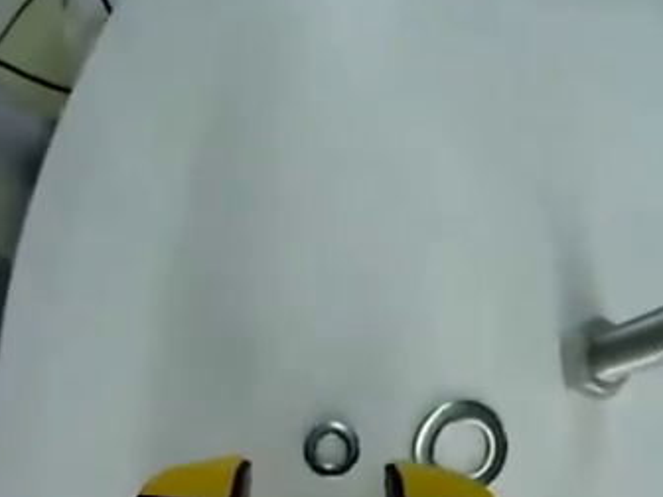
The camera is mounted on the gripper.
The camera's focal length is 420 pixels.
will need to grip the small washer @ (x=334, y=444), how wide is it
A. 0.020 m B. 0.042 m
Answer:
A. 0.020 m
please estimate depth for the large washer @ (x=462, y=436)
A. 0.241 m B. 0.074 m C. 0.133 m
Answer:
C. 0.133 m
